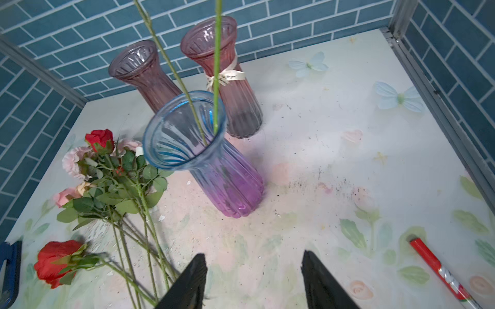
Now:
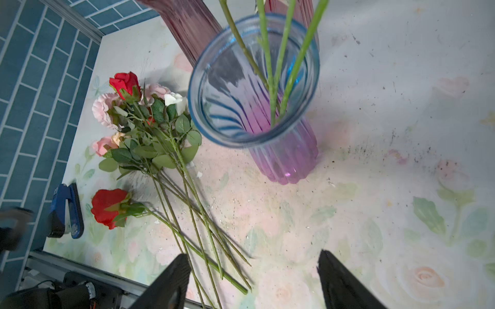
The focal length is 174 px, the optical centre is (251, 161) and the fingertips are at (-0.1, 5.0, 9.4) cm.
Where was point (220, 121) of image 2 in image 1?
[167, 155]
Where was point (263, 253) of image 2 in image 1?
[218, 291]
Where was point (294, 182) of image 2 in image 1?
[246, 215]
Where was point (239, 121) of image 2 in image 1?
[183, 157]
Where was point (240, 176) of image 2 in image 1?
[200, 215]
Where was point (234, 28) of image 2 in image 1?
[187, 95]
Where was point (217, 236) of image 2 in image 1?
[173, 279]
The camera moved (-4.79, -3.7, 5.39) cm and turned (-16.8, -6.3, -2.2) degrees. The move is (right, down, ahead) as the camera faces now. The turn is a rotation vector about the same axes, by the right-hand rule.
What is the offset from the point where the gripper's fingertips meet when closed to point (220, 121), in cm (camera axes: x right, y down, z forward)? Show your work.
Match in image 1: (167, 155)
Lens distortion: small
With the camera's turn undone = (167, 155) rotated by (16.8, 6.3, 2.2) degrees = (187, 100)
Parallax in x = 187 - 220 = -33 px
Pixels from centre = 187 - 251 = -64 px
Depth = (focal length * move right - pixels from centre * move ahead) / parallax = (174 * (-4.79) - (-64) * 5.39) / (-33) = (-833.46 - (-344.96)) / (-33) = -488.5 / (-33) = 14.8 cm
Right of the camera ~ -2.7 cm
Down from the camera ~ -3.2 cm
Offset = (right, down, depth) - fingertips = (-2.7, -3.2, 14.8) - (-0.1, 5.0, 9.4) = (-2.6, -8.2, 5.4) cm
Would closing now pinch that exact spot? no
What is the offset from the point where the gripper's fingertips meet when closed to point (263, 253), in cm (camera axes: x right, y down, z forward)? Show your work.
Match in image 1: (218, 291)
Lens distortion: small
With the camera's turn undone = (218, 291) rotated by (16.8, 6.3, 2.2) degrees = (238, 222)
Parallax in y = 222 - 253 = -31 px
Pixels from centre = 222 - 161 = 61 px
Depth = (focal length * move down - pixels from centre * move ahead) / parallax = (174 * (-3.7) - 61 * 5.39) / (-31) = (-643.8 - 328.79) / (-31) = -972.59 / (-31) = 31.4 cm
Right of the camera ~ 2.0 cm
Down from the camera ~ 15.4 cm
Offset = (right, down, depth) - fingertips = (2.0, 15.4, 31.4) - (-0.1, 5.0, 9.4) = (2.1, 10.4, 22.0) cm
Would closing now pinch that exact spot? no
